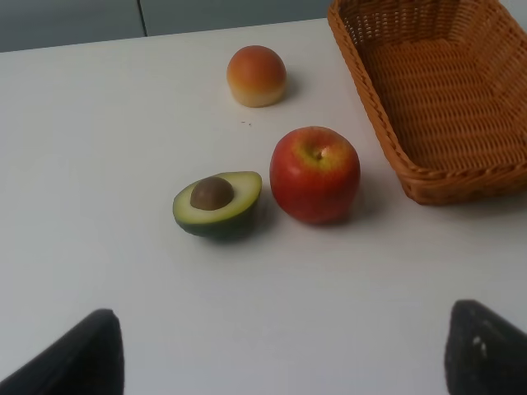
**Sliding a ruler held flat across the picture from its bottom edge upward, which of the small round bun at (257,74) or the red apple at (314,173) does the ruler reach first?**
the red apple

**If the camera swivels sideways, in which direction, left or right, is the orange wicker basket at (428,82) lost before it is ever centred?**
left

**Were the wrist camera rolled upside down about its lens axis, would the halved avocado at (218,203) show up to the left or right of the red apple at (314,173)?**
right

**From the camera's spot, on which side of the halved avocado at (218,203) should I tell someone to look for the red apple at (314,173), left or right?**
right

